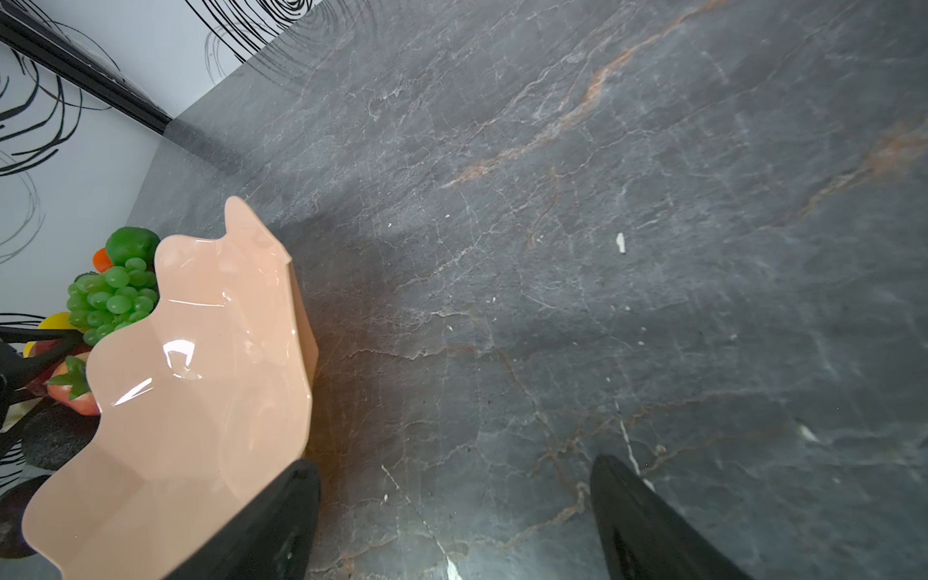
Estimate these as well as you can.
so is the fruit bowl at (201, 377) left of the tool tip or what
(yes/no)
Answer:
Yes
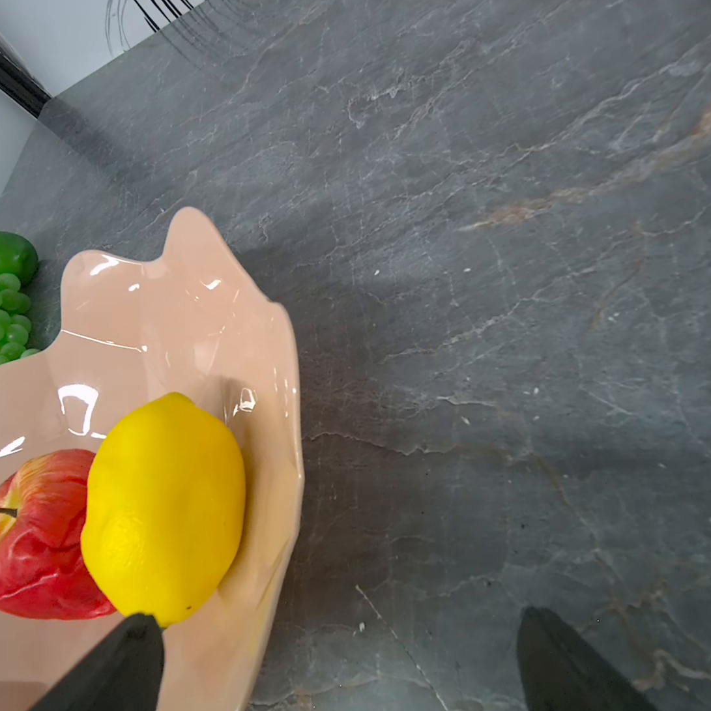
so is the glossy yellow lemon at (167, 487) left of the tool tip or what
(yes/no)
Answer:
Yes
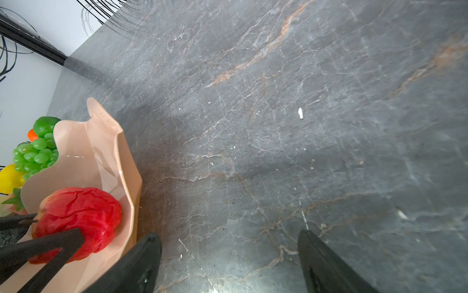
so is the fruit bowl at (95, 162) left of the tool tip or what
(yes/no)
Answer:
Yes
